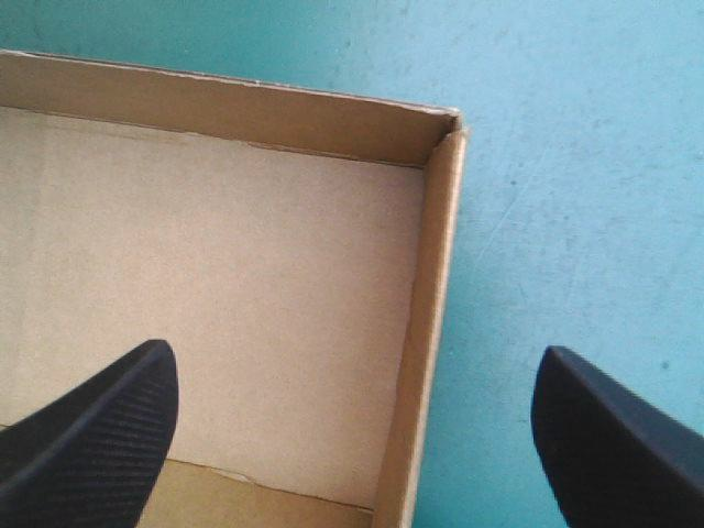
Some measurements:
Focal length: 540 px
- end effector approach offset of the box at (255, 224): 17.0 centimetres.
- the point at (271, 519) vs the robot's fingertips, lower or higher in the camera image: Lower.
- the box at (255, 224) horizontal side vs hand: Left.
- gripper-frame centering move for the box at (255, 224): 5.2 centimetres to the left, 2.2 centimetres down.
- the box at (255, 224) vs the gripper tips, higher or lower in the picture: Higher.
